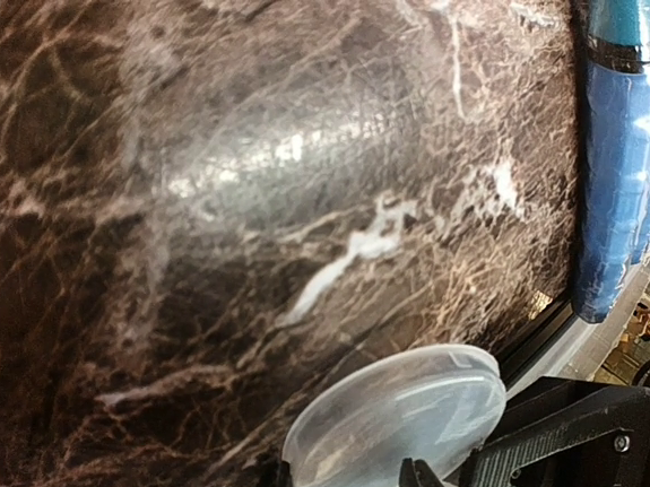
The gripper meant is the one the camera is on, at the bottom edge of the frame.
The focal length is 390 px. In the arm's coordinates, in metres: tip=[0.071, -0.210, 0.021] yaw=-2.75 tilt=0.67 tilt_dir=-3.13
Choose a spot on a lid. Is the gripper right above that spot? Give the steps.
Lid: at (425, 403)
Going straight down, the gripper lands at: (343, 471)
Offset right in the image ~ 0.024 m
Offset up in the image ~ 0.014 m
Image right, in the arm's axes = (cos(yaw), sin(yaw)) = (cos(-2.75), sin(-2.75)) = (-0.924, -0.382)
Image up, in the arm's axes = (-sin(yaw), cos(yaw)) = (0.382, -0.924)
Move = offset right * image right + offset up * image up = 0.024 * (-0.924, -0.382) + 0.014 * (0.382, -0.924) = (-0.017, -0.022) m
Goal = tip + move = (0.071, -0.210) + (-0.017, -0.022) = (0.054, -0.232) m
Distance to move = sqrt((-0.017)**2 + (-0.022)**2) = 0.028 m
Lined up (within 0.02 m)? 0.028 >= 0.02, so no
